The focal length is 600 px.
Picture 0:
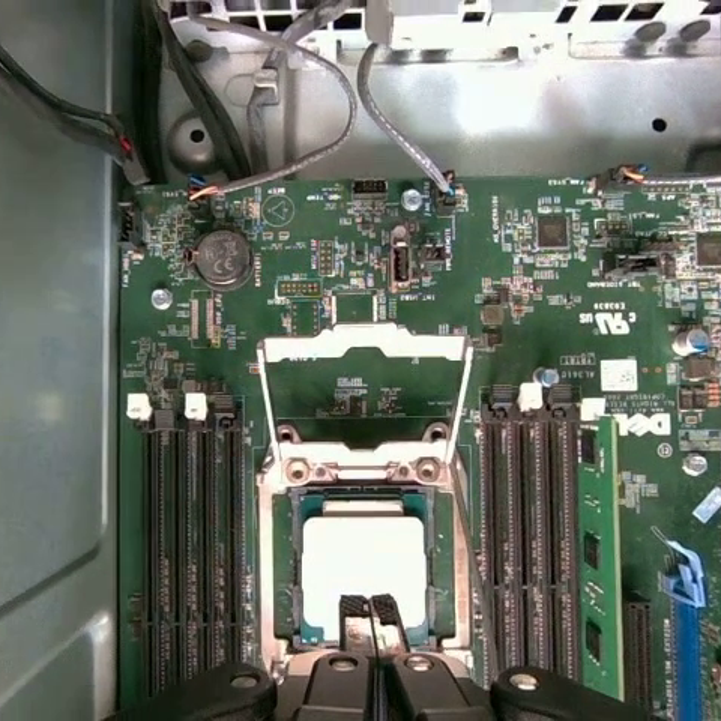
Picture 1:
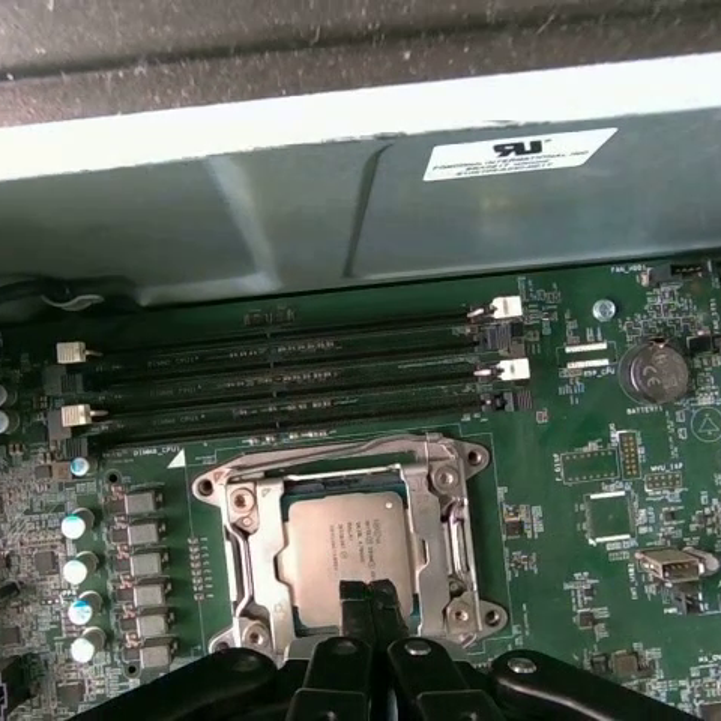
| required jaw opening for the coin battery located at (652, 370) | 0.9 inches |
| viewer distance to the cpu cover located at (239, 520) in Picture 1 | 8.0 inches |
